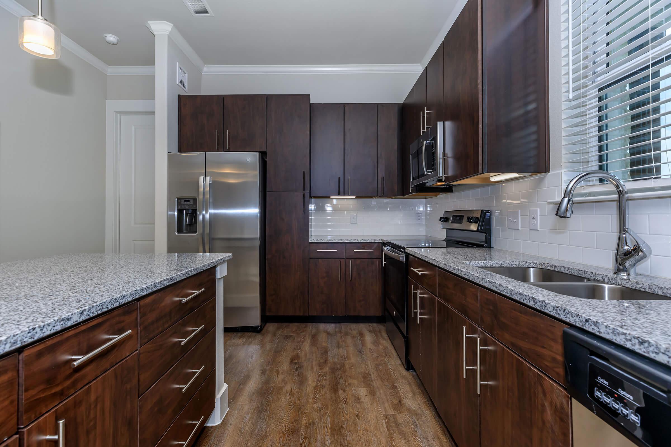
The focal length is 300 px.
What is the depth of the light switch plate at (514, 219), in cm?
189.4
